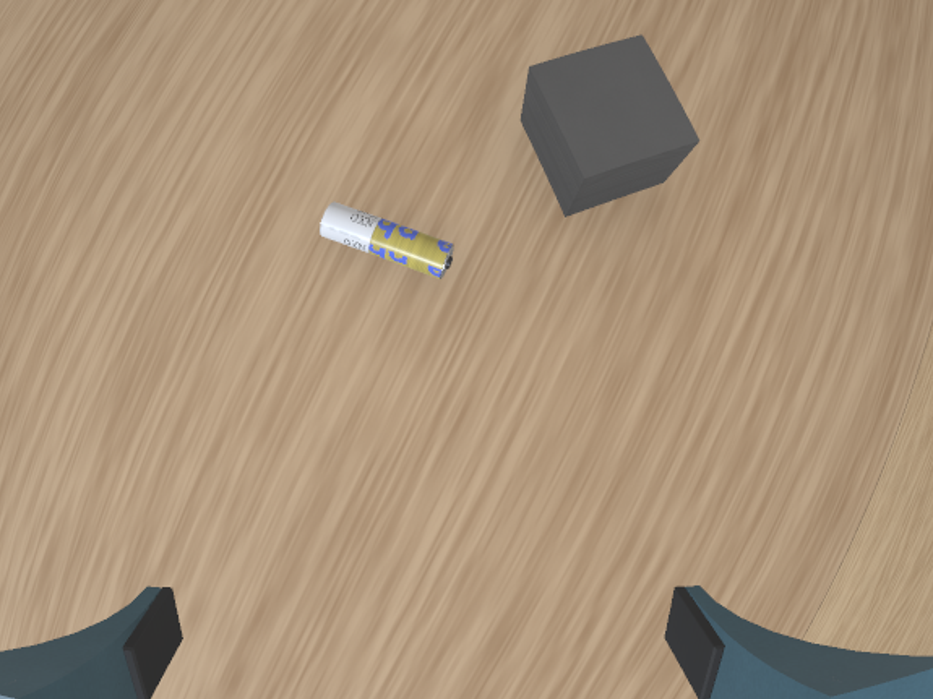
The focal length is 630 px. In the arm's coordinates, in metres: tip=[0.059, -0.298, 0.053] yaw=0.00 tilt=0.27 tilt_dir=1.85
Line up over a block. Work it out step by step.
Block: pixel (604, 124)
Going straight down, the gripper lands at: (445, 522)
Error right in the image ≈ 0.055 m
Error up in the image ≈ 0.139 m
Image right, in the arm's axes = (cos(yaw), sin(yaw)) = (cos(0.00), sin(0.00)) = (1.000, 0.000)
Image up, in the arm's axes = (-sin(yaw), cos(yaw)) = (0.000, 1.000)
Move = error right * image right + error up * image up = 0.055 * (1.000, 0.000) + 0.139 * (0.000, 1.000) = (0.055, 0.139) m
Target = tip + move = (0.059, -0.298) + (0.055, 0.139) = (0.114, -0.159) m
Length of the move = sqrt(0.055^2 + 0.139^2) = 0.149 m
Lined up to begin with (within 0.02 m)? 0.149 >= 0.02, so no
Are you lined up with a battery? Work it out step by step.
Battery: pixel (386, 240)
Going straight down, the gripper lands at: (445, 522)
Error right in the image ≈ -0.021 m
Error up in the image ≈ 0.105 m
Image right, in the arm's axes = (cos(yaw), sin(yaw)) = (cos(0.00), sin(0.00)) = (1.000, 0.000)
Image up, in the arm's axes = (-sin(yaw), cos(yaw)) = (0.000, 1.000)
Move = error right * image right + error up * image up = -0.021 * (1.000, 0.000) + 0.105 * (0.000, 1.000) = (-0.021, 0.105) m
Target = tip + move = (0.059, -0.298) + (-0.021, 0.105) = (0.038, -0.193) m
Length of the move = sqrt((-0.021)^2 + 0.105^2) = 0.107 m
Lined up (within 0.02 m)? 0.107 >= 0.02, so no
